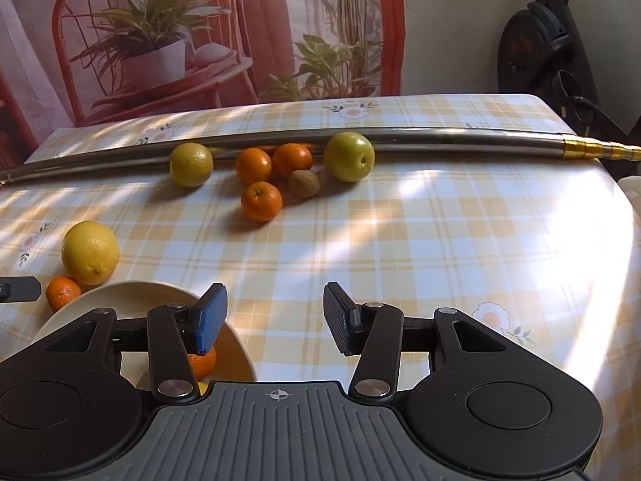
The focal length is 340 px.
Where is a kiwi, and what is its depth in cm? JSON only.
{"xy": [305, 183], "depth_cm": 30.2}
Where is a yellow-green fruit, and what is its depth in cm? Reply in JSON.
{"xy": [190, 165], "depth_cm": 32.9}
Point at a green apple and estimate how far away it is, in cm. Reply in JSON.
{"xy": [350, 156], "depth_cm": 29.7}
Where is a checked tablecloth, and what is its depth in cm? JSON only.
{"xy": [425, 257], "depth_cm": 24.6}
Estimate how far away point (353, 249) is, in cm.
26.5
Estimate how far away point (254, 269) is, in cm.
26.8
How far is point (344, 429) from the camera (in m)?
0.047
